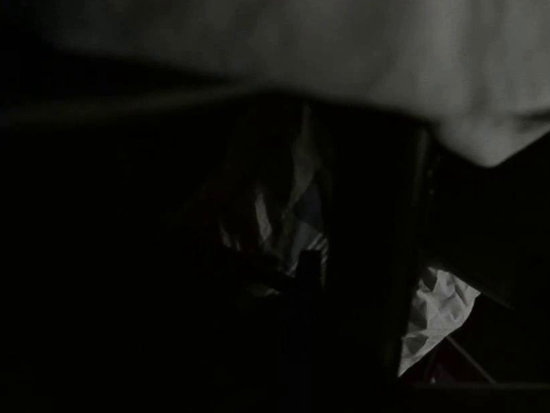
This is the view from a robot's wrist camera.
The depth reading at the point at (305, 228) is 71.4 cm.
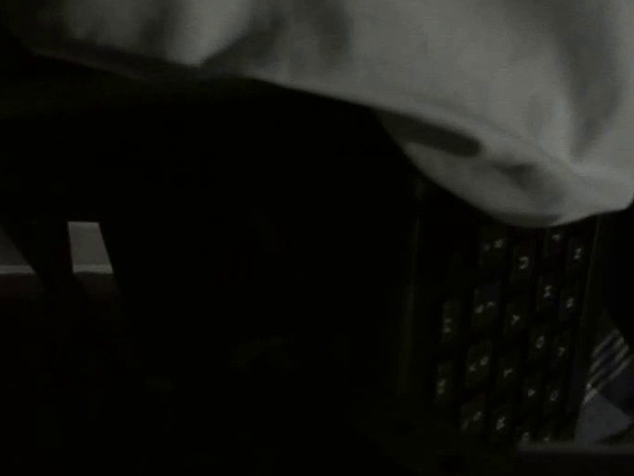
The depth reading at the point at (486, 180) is 16.0 cm.
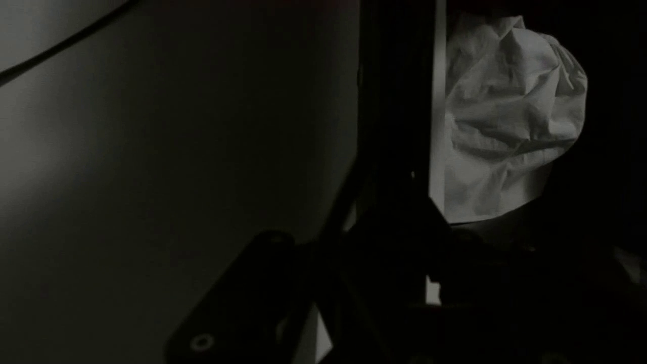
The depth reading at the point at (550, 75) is 59.3 cm.
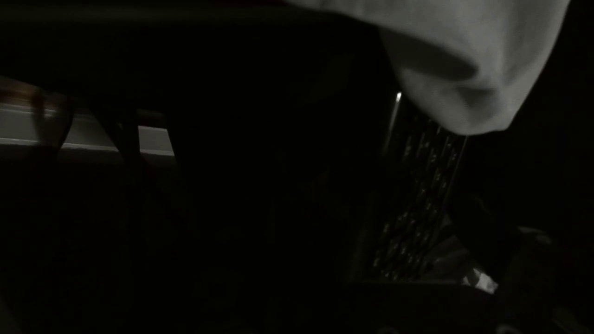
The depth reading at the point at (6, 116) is 64.9 cm.
